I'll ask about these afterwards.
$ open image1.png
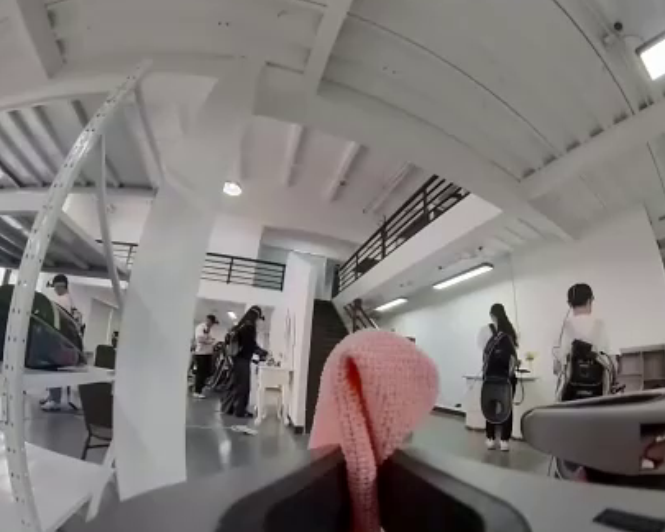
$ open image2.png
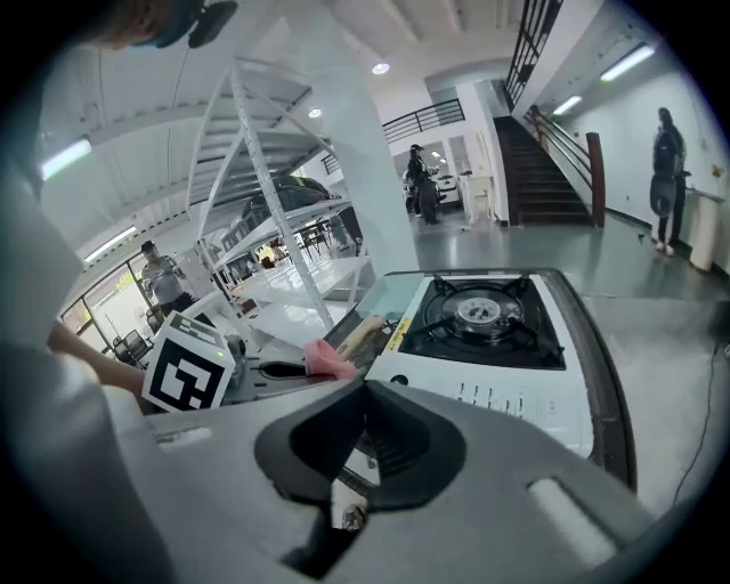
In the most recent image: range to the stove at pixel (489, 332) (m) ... 0.2
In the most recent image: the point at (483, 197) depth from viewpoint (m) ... 2.5
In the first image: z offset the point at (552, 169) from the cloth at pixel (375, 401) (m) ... 1.7
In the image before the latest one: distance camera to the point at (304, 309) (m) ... 3.2
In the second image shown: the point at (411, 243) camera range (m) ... 1.1
